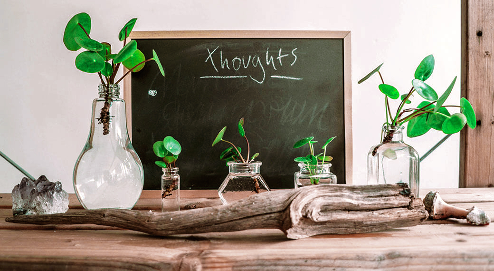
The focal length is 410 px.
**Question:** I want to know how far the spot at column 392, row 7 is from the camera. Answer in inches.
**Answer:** 31.6 in

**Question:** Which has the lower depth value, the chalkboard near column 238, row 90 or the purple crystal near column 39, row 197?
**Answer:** the purple crystal

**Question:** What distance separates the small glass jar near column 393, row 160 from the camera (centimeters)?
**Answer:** 59.3 cm

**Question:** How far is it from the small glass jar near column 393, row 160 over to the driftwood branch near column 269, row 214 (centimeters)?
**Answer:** 24.4 cm

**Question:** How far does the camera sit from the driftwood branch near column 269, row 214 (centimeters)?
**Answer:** 44.6 cm

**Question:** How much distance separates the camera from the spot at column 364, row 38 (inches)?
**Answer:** 31.7 in

